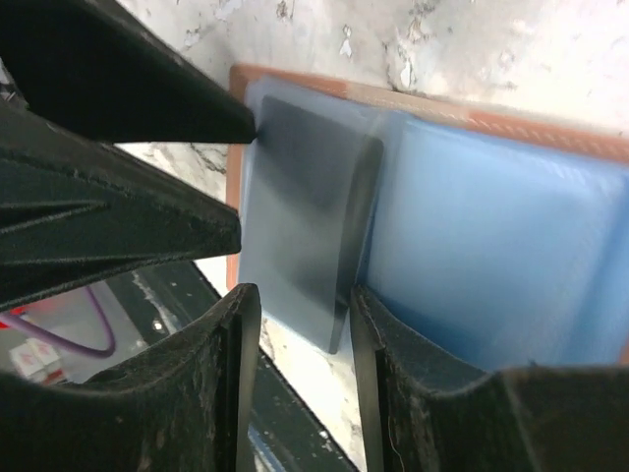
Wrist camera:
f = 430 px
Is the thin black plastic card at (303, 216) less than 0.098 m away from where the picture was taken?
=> No.
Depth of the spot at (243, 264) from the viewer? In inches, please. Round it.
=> Depth: 7 in.
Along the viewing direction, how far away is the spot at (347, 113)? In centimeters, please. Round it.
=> That's 13 cm.
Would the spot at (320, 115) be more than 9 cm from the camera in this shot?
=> Yes.
